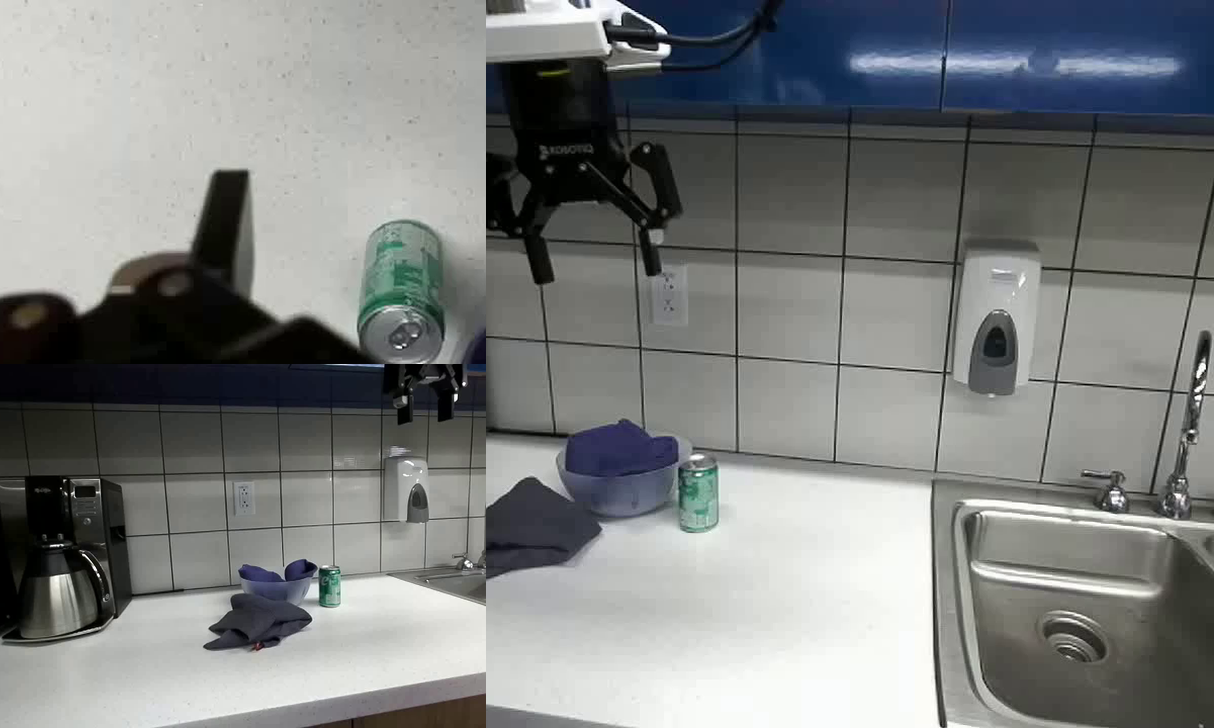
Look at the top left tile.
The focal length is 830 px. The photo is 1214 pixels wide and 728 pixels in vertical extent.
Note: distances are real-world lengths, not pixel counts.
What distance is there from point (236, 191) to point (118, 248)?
525 millimetres

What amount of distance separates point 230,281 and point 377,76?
0.443m

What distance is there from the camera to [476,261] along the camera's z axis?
23.80 inches

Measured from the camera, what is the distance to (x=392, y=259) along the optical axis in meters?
0.569

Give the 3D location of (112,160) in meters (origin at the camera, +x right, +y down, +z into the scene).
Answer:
(-0.095, -0.016, 0.627)

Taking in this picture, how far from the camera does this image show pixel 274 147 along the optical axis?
594 millimetres

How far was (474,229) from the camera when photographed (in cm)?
59.3

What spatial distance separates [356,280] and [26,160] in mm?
264

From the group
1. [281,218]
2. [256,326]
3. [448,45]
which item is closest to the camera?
[256,326]

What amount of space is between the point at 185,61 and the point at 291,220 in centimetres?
14.2

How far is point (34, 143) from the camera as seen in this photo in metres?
0.633

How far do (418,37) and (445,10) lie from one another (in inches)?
0.98

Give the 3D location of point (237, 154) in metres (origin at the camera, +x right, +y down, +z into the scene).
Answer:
(-0.003, -0.021, 0.603)

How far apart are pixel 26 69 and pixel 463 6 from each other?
0.310 metres

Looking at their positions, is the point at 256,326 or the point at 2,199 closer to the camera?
the point at 256,326

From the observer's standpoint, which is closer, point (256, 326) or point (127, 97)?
point (256, 326)

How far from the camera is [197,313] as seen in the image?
11.2cm

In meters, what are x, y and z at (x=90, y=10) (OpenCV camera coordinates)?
(-0.104, -0.118, 0.575)

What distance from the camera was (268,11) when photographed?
54.8 centimetres

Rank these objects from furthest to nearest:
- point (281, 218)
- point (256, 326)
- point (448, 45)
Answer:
point (281, 218)
point (448, 45)
point (256, 326)

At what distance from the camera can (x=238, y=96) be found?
22.90 inches

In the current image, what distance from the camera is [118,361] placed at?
11.7 cm
